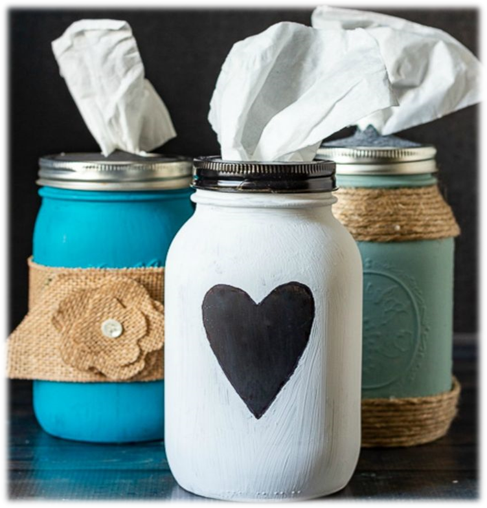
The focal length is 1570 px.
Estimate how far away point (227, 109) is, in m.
0.832
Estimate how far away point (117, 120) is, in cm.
93.2
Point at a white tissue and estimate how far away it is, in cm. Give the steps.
Position in the image: (295, 91)
Opposite edges: (211, 123), (381, 57)
Size in the image = sqrt((381 - 211)^2 + (123 - 57)^2) = 182 px
Actual size: about 9.6 cm
Depth = focal length * actual size / size in the image = 1570 * 9.6 / 182 = 82.8 cm
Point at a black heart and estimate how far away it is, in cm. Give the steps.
Position in the image: (258, 338)
Opposite edges: (254, 415), (276, 287)
Size in the image = sqrt((276 - 254)^2 + (415 - 287)^2) = 130 px
Actual size: about 6.6 cm
Depth = focal length * actual size / size in the image = 1570 * 6.6 / 130 = 79.7 cm
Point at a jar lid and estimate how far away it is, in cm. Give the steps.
Position in the image: (114, 172)
Opposite edges: (39, 171), (190, 172)
Size in the image = sqrt((190 - 39)^2 + (172 - 171)^2) = 151 px
Actual size: about 8.6 cm
Depth = focal length * actual size / size in the image = 1570 * 8.6 / 151 = 89.4 cm
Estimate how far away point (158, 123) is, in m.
0.973
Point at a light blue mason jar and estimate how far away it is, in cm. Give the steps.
Position in the image: (107, 237)
Opposite edges: (97, 441), (116, 152)
Size in the image = sqrt((116 - 97)^2 + (441 - 152)^2) = 290 px
Actual size: about 16.7 cm
Depth = focal length * actual size / size in the image = 1570 * 16.7 / 290 = 90.4 cm
